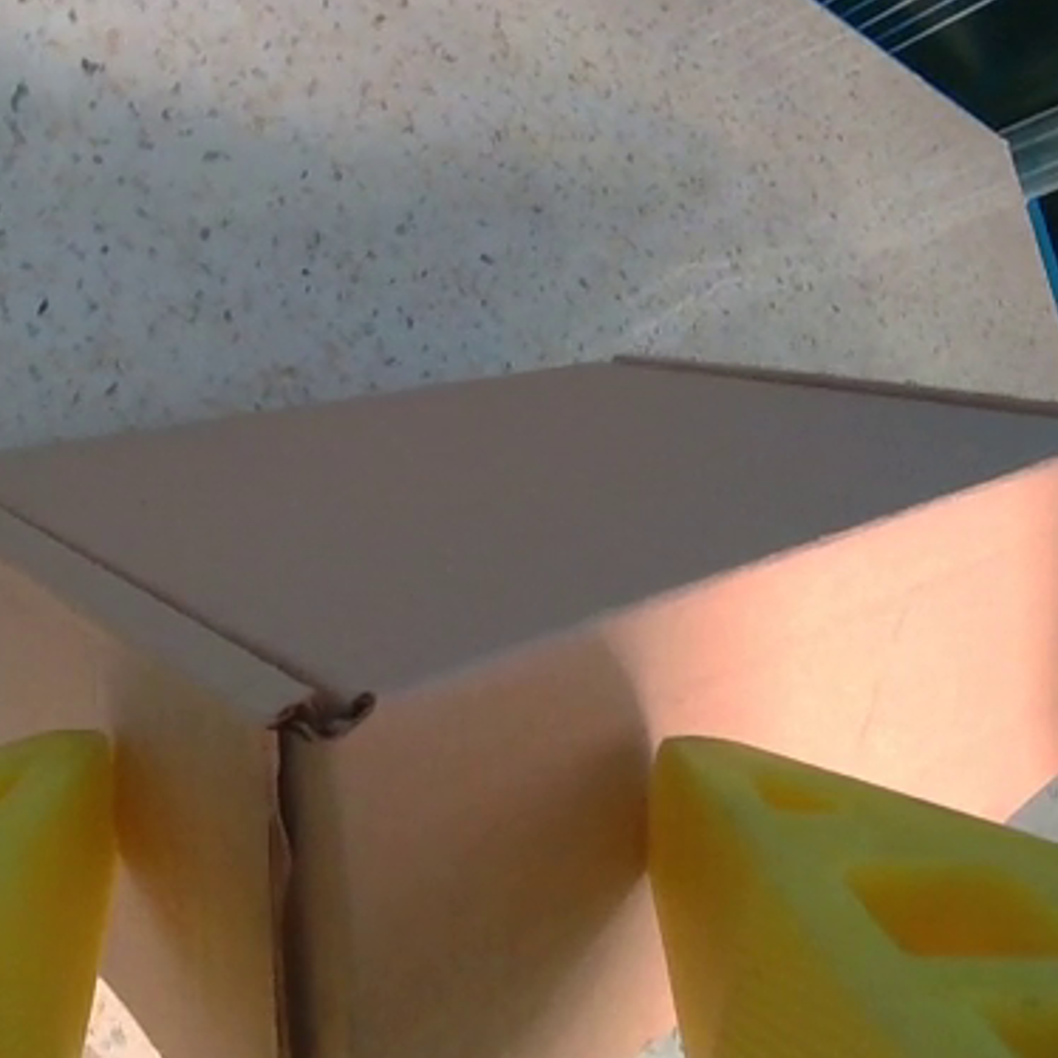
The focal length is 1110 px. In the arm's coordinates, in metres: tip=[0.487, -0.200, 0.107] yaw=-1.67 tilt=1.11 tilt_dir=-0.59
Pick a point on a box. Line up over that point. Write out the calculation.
Box: pixel (388, 637)
Where the gripper would land: (382, 793)
Offset right in the picture: about -0.010 m
Offset up in the picture: about 0.010 m
Picture right, in the arm's axes = (cos(yaw), sin(yaw)) = (cos(-1.67), sin(-1.67)) = (-0.099, -0.995)
Picture up, in the arm's axes = (-sin(yaw), cos(yaw)) = (0.995, -0.099)
Move = offset right * picture right + offset up * picture up = -0.010 * (-0.099, -0.995) + 0.010 * (0.995, -0.099) = (0.011, 0.009) m
Target = tip + move = (0.487, -0.200) + (0.011, 0.009) = (0.498, -0.191) m
Distance to move = sqrt(0.011^2 + 0.009^2) = 0.014 m
Lined up already (within 0.02 m)? 0.014 < 0.02, so yes
